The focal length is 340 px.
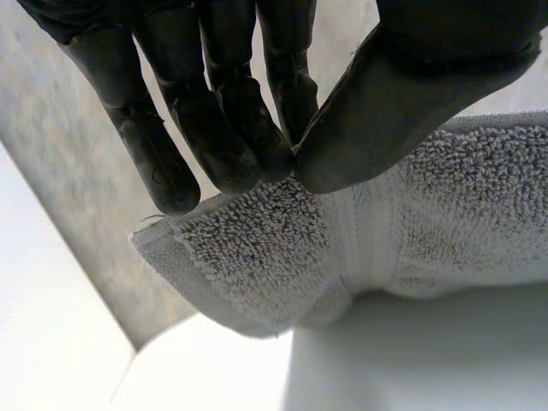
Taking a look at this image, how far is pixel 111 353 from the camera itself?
21.30 inches

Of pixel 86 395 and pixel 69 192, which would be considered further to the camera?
pixel 69 192

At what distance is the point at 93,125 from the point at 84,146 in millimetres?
40

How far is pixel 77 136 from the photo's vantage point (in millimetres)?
572

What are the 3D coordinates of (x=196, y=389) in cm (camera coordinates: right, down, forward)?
(-9.4, 21.7, 40.1)

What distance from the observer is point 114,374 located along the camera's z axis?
517 millimetres

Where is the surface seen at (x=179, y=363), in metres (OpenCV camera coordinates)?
(-0.139, 0.225, 0.485)

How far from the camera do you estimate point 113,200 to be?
0.593 metres

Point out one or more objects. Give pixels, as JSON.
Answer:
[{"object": "towel", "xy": [283, 256]}]

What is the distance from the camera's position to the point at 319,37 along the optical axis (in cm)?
60.6

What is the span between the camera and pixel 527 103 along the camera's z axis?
672 mm

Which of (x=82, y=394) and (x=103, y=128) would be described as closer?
(x=82, y=394)

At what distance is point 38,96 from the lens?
1.822 feet

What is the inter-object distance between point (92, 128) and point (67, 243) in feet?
0.683

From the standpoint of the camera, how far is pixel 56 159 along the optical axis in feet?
1.878

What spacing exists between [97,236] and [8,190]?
148 mm

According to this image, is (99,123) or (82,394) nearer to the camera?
(82,394)

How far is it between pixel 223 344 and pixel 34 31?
1.898ft
